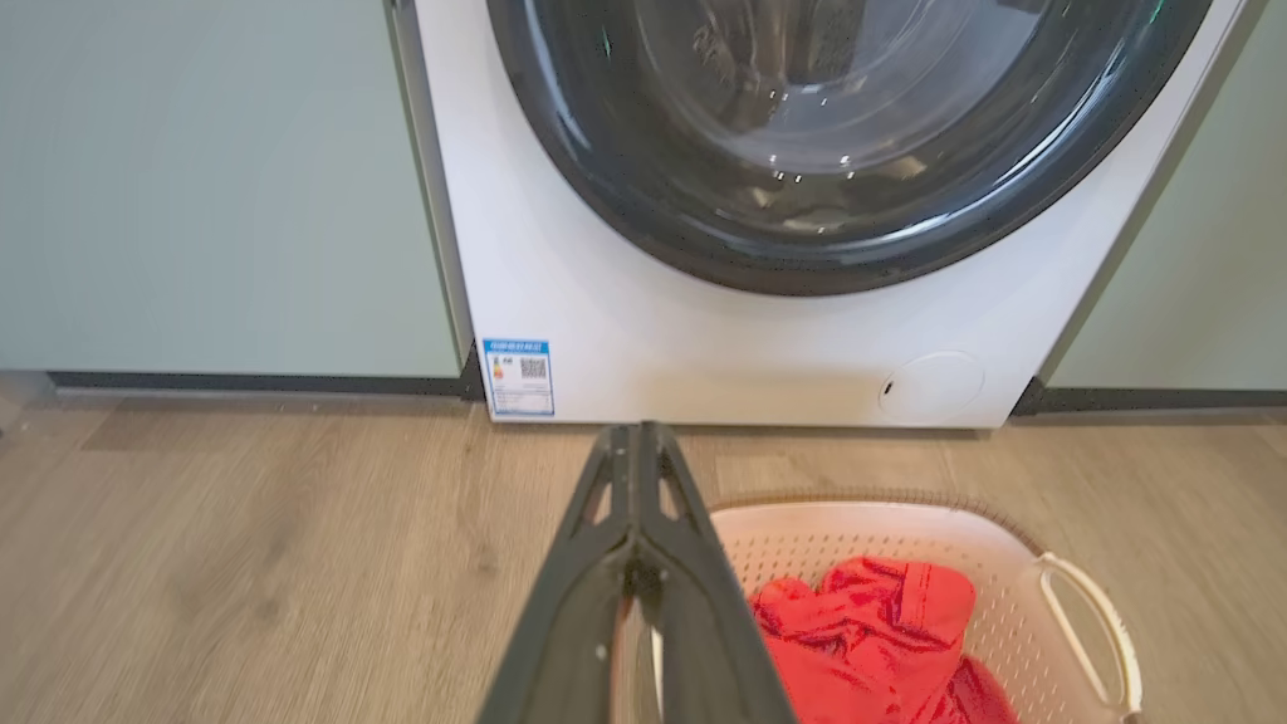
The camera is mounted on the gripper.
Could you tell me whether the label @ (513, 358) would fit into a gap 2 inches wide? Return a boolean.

false

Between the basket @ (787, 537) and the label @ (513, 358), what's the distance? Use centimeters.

32 centimeters

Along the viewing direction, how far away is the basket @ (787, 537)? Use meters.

0.51 meters

